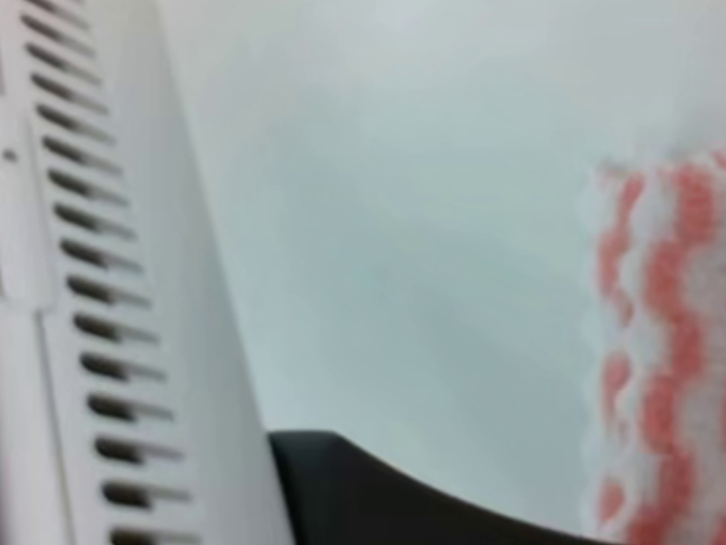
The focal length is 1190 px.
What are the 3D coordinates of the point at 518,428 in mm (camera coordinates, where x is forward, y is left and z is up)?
(209, -28, -28)

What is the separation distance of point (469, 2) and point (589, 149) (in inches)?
1.50

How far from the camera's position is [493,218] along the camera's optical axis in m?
0.217

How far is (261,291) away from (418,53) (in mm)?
56

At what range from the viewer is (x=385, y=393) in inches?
8.79

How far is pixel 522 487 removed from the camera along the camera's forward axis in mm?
207

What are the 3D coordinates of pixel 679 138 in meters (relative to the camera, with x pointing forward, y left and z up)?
(0.202, -0.054, 0.023)

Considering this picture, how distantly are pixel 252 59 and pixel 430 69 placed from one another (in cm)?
4.1

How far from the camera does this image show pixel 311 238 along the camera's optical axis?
9.28 inches

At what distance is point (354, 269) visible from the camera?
230 mm

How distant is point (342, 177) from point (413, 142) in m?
0.016

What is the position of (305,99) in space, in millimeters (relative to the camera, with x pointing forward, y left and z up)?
(240, 11, 35)

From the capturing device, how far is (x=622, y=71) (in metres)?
0.208

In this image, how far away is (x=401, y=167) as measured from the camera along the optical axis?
22.8 centimetres

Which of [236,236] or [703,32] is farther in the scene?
[236,236]

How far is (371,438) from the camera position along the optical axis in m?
0.224

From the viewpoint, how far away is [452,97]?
22.4 cm

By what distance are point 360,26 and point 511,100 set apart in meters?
0.037

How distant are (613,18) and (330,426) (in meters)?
0.091
